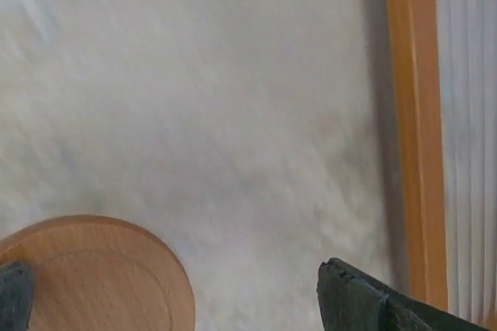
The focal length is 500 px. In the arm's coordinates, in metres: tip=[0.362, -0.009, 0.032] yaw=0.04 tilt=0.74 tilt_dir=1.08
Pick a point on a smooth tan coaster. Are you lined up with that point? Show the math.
Smooth tan coaster: pixel (112, 319)
Where the gripper would land if lowered vertically: (143, 245)
Offset right in the image ≈ -0.012 m
Offset up in the image ≈ -0.025 m
Image right, in the arm's axes = (cos(yaw), sin(yaw)) = (cos(0.04), sin(0.04)) = (0.999, 0.040)
Image up, in the arm's axes = (-sin(yaw), cos(yaw)) = (-0.040, 0.999)
Move = offset right × image right + offset up × image up = -0.012 × (0.999, 0.040) + (-0.025) × (-0.040, 0.999) = (-0.011, -0.025) m
Goal = tip + move = (0.362, -0.009) + (-0.011, -0.025) = (0.351, -0.034) m
Distance to move = √((-0.011)² + (-0.025)²) = 0.027 m
Lined up (within 0.02 m)? 0.027 ≥ 0.02, so no
